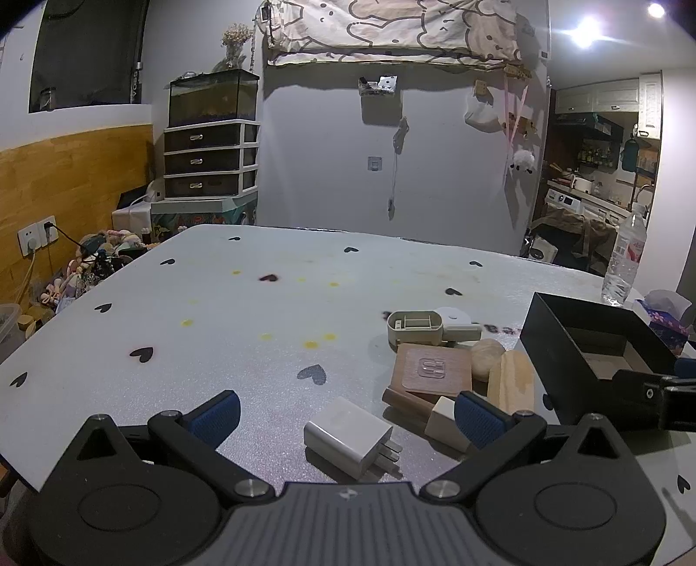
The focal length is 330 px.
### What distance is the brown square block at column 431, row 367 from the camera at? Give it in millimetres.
295 mm

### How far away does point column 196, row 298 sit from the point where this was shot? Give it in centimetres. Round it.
43 cm

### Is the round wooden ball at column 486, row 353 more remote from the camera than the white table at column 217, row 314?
nope

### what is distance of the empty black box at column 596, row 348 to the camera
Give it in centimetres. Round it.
37 cm

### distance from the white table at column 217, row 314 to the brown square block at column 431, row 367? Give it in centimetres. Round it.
27 cm

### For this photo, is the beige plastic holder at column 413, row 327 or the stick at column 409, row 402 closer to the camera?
the stick

